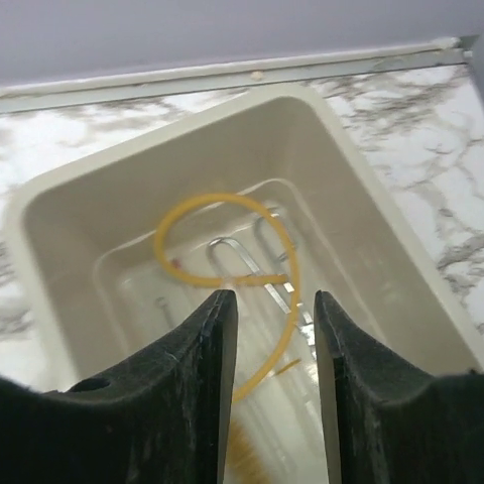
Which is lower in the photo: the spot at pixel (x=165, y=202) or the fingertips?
the fingertips
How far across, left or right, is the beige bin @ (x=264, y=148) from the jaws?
0.014 m to the left
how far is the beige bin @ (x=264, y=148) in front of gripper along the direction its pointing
0.193 m
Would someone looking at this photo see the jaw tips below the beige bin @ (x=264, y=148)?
yes
